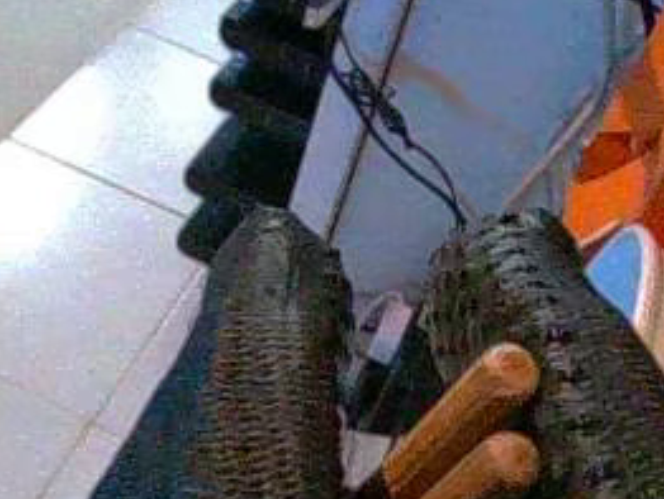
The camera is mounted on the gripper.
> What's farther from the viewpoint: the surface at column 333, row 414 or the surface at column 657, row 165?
surface at column 657, row 165
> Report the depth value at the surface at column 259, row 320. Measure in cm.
7.9
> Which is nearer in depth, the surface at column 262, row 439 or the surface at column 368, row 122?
surface at column 262, row 439
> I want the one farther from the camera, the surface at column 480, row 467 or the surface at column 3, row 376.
surface at column 3, row 376
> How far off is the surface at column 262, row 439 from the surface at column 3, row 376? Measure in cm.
112.6
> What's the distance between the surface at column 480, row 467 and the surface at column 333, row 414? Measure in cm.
1.1
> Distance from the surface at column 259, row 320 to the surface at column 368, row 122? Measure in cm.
63.7
